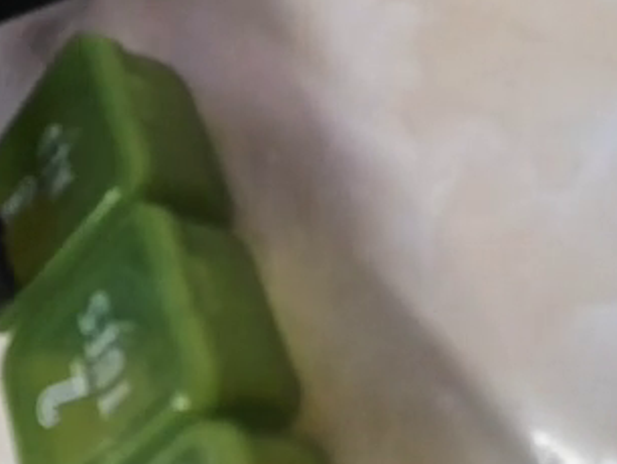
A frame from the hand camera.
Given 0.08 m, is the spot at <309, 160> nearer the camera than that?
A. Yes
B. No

B. No

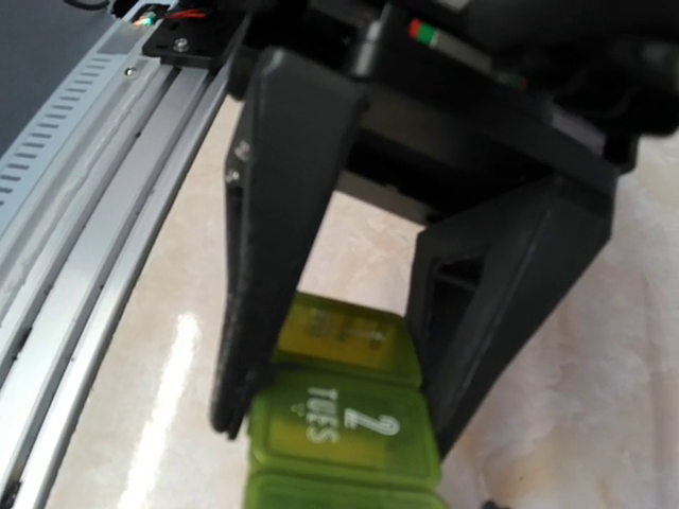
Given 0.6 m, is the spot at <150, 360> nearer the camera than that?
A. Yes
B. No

A. Yes

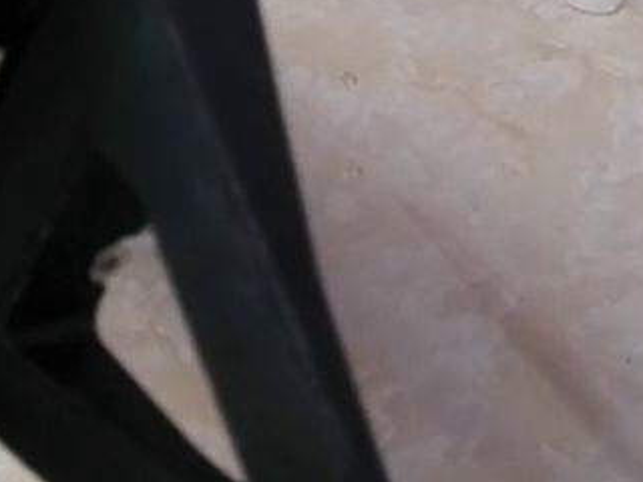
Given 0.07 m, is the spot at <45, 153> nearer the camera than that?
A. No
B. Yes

A. No

